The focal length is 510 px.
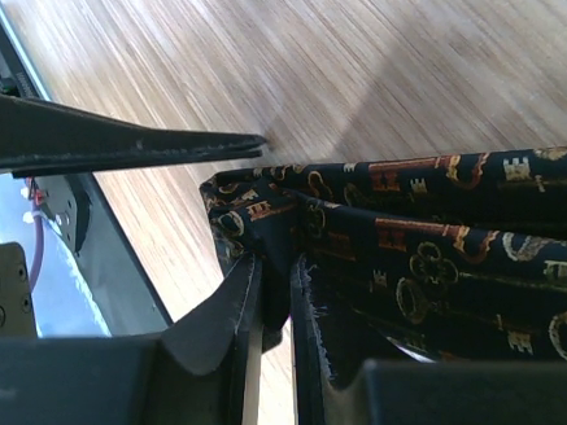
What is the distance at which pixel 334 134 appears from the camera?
131 millimetres

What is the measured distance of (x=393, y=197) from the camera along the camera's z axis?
4.49 inches

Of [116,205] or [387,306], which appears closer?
[387,306]

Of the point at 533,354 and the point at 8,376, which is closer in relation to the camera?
the point at 8,376

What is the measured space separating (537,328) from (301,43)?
0.283 ft

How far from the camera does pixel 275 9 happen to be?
134 millimetres

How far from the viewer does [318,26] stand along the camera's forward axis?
124mm

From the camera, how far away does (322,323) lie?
0.092 m

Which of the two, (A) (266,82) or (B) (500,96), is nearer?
(B) (500,96)

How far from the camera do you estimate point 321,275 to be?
12.4 centimetres

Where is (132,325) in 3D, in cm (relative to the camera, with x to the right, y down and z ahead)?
(-9.6, 7.3, 32.7)

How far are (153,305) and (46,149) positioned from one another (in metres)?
0.187

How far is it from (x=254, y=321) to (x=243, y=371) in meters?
0.022

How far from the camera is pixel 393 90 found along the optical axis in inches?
4.39

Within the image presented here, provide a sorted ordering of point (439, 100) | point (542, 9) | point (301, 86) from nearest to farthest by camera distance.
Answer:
1. point (542, 9)
2. point (439, 100)
3. point (301, 86)

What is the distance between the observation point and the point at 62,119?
0.112 meters

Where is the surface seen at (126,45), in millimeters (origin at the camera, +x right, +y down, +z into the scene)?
(-67, -71, 215)

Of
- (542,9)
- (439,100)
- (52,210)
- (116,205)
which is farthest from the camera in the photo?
(52,210)

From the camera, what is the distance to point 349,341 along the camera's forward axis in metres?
0.083

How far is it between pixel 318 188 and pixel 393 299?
36 millimetres

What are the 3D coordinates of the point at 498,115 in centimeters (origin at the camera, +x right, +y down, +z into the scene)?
(4.0, -1.8, 9.4)

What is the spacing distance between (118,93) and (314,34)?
0.141 metres

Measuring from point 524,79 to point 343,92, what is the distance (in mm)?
46
